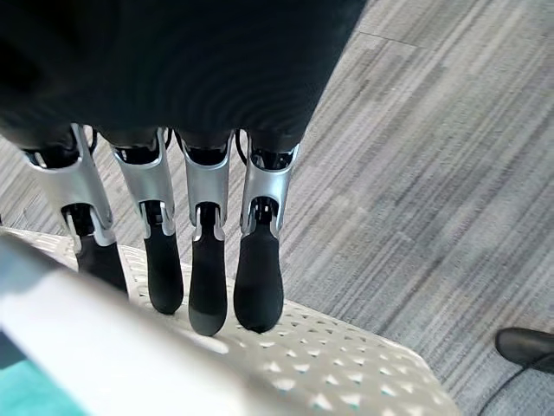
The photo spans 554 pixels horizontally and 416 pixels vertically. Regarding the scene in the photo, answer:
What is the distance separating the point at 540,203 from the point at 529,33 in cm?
32.7

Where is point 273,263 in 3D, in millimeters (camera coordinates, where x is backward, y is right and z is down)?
(-111, 4, 17)

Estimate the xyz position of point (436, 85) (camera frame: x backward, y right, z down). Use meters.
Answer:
(-0.576, 0.364, -0.285)

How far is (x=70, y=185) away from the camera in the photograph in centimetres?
9.3

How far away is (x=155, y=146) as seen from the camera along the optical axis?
0.102 meters

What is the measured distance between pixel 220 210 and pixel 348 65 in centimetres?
70.3

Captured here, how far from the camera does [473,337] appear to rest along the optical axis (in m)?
0.514

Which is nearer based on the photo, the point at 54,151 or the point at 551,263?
the point at 54,151

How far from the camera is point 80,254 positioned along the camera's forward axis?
11.3cm

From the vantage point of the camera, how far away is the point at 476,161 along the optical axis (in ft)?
1.741

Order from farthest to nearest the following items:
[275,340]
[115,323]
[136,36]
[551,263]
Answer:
[551,263], [275,340], [115,323], [136,36]

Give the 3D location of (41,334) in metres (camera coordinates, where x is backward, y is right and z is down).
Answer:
(-0.077, -0.063, 0.032)

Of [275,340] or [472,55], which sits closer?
[275,340]

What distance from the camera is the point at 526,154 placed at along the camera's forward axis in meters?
0.495

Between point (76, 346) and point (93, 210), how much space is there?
2.00 inches

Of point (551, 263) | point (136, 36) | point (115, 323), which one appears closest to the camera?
point (136, 36)

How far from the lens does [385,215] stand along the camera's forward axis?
0.600m

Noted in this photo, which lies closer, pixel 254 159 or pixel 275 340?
pixel 254 159

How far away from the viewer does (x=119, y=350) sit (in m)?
0.073

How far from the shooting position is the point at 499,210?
1.664 ft

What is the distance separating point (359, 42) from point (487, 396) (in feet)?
2.586

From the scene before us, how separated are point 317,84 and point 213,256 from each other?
0.271 feet

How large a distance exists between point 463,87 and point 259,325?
674mm
